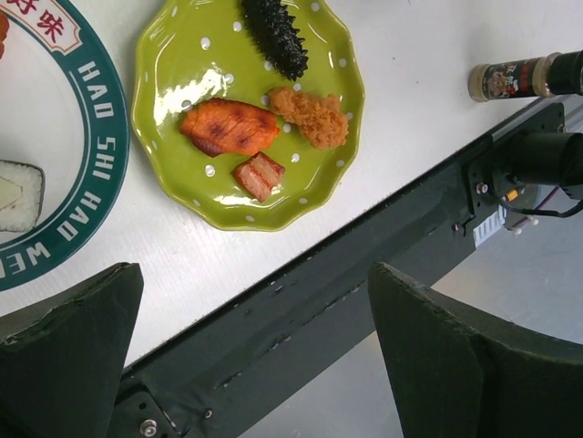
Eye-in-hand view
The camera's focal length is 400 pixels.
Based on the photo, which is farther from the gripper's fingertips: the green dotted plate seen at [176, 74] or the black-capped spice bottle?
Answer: the black-capped spice bottle
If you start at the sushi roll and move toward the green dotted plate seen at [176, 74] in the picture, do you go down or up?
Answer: up
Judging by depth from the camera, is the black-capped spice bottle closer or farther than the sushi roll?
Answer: farther
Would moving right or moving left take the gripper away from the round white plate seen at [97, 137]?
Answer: right
